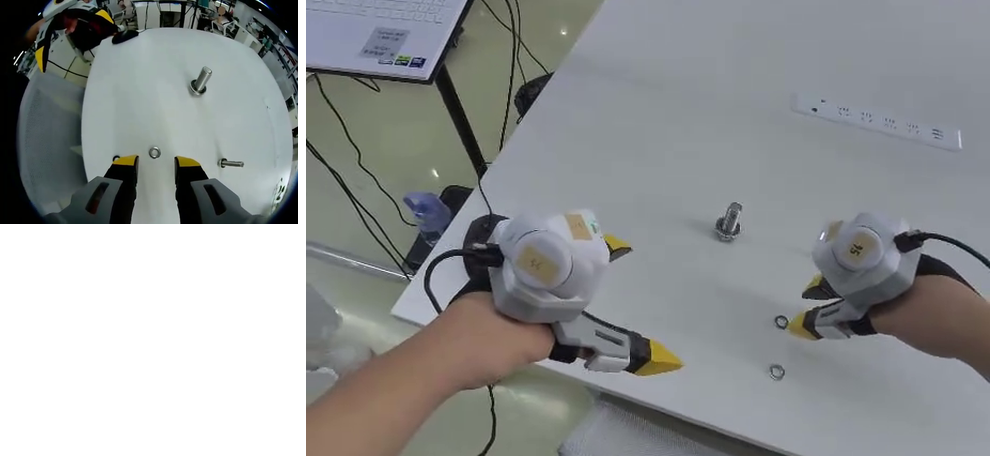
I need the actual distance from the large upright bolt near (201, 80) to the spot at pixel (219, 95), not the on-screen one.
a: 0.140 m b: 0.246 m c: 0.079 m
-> c
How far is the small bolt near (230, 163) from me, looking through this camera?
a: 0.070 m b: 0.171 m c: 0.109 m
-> c
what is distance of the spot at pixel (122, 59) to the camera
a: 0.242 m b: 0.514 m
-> a
